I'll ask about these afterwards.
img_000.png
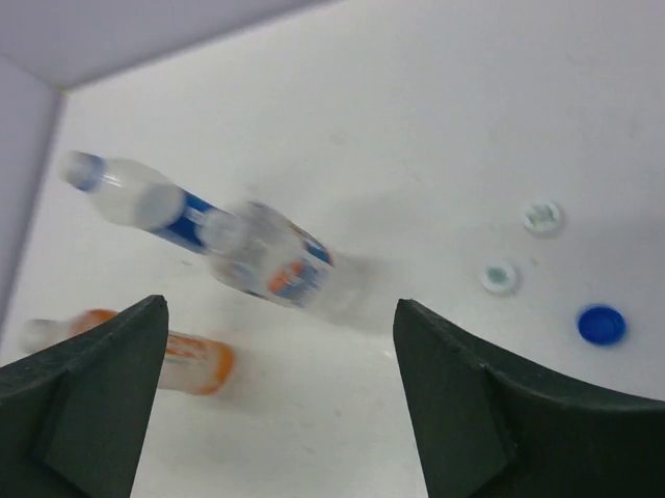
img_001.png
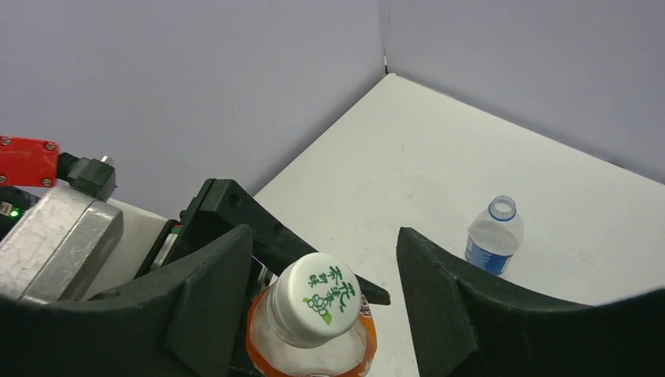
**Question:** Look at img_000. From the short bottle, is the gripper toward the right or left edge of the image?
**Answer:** right

